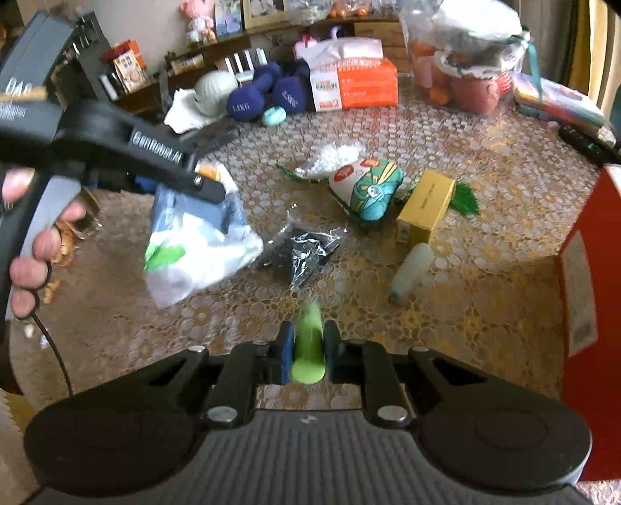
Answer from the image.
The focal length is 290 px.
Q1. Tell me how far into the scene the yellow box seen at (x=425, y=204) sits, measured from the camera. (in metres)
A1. 0.225 metres

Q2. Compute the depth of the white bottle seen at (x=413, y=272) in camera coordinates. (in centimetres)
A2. 20.4 centimetres

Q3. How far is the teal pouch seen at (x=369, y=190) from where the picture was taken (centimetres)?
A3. 23.8 centimetres

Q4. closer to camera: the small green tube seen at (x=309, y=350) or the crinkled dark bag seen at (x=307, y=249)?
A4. the small green tube

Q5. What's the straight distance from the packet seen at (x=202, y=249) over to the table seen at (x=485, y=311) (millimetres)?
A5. 209 millimetres

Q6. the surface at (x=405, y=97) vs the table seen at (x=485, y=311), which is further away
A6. the surface at (x=405, y=97)

